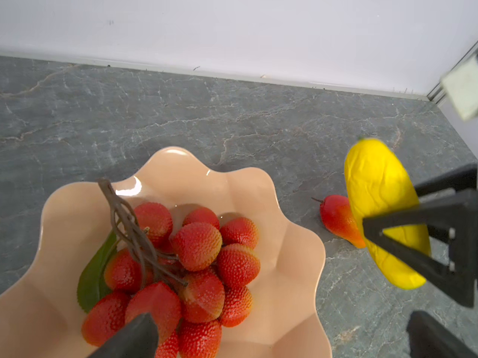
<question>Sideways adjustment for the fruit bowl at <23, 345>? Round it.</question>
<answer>Left 16 cm</answer>
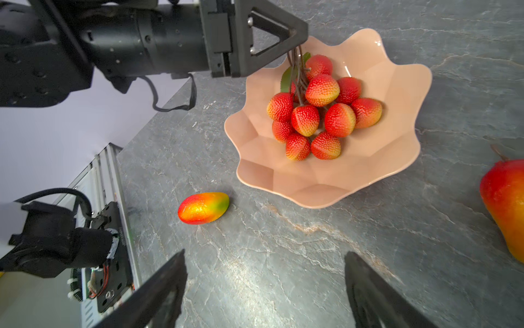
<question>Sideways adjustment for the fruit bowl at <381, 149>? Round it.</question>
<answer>Right 14 cm</answer>
